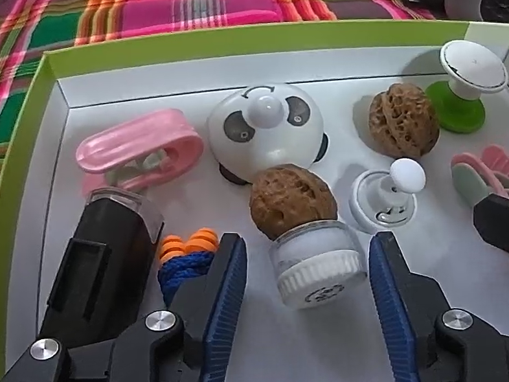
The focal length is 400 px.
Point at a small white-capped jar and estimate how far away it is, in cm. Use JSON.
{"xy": [315, 264], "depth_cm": 10.8}
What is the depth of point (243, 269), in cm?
11.5
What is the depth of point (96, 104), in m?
0.169
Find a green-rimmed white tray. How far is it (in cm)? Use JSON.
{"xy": [8, 220], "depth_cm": 10.1}
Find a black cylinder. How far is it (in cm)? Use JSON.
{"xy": [100, 258], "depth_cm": 10.1}
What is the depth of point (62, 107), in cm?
15.8
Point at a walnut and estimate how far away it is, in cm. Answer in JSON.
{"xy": [293, 199], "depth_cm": 12.4}
